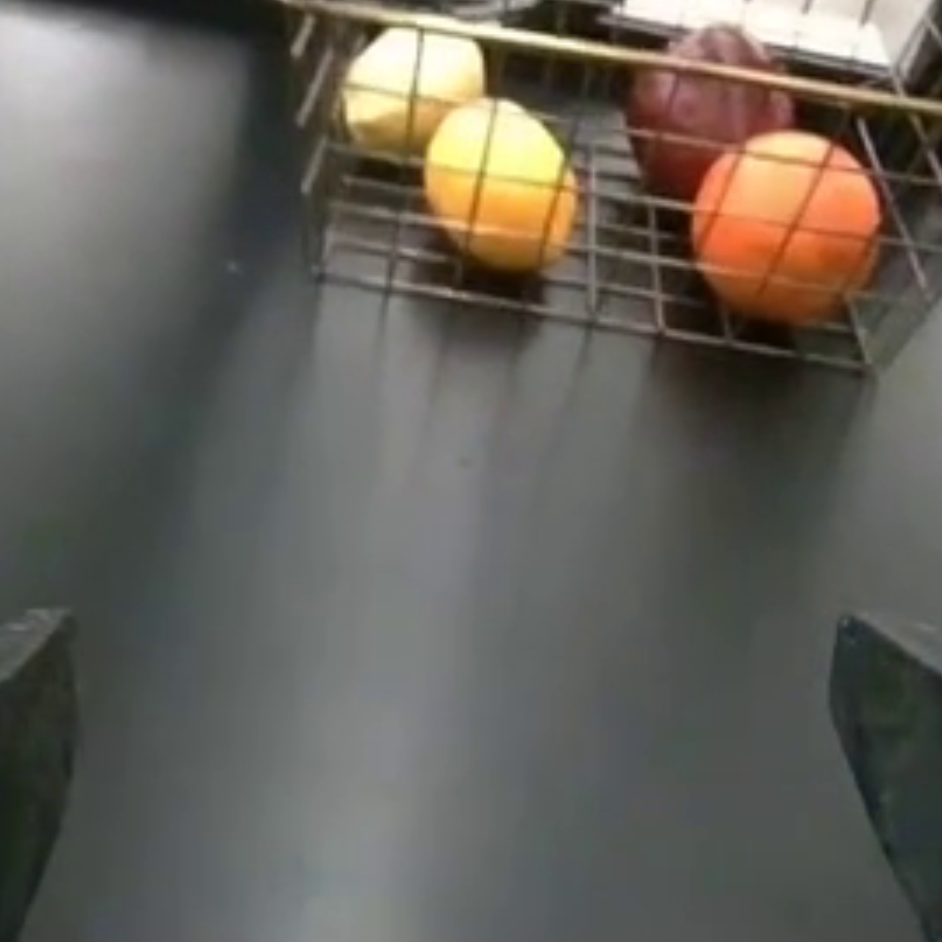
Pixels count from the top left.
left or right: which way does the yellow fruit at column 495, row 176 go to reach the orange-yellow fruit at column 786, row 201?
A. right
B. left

A.

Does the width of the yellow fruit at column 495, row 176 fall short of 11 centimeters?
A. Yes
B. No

A.

